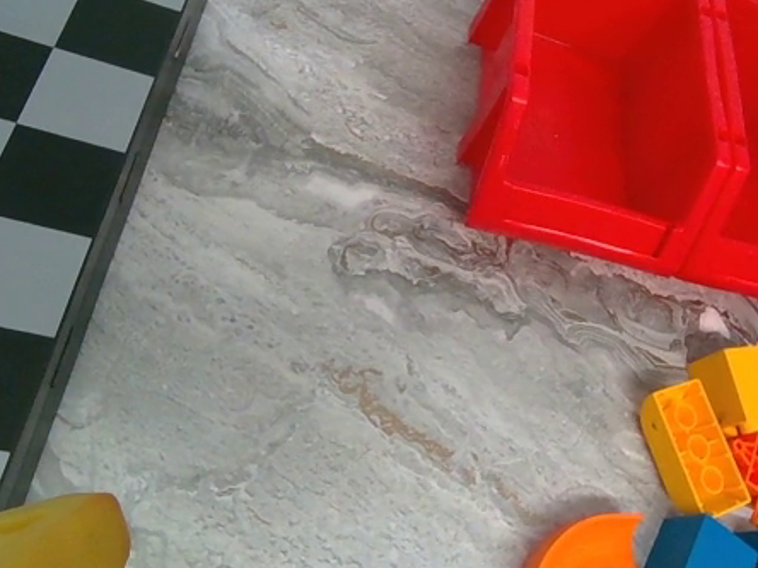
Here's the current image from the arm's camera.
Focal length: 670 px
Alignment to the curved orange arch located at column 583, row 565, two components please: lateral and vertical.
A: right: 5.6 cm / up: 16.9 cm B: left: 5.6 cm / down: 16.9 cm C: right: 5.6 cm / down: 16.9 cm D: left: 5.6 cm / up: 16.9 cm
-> C
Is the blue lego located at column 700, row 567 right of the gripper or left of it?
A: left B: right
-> B
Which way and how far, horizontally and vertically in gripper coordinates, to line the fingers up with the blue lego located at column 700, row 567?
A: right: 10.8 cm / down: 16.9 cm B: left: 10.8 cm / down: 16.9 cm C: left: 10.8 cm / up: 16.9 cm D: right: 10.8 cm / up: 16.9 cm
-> A
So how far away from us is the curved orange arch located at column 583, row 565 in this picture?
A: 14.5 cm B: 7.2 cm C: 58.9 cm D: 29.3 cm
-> D
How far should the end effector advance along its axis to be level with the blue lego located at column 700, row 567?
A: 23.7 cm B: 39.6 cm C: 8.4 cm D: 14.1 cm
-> D
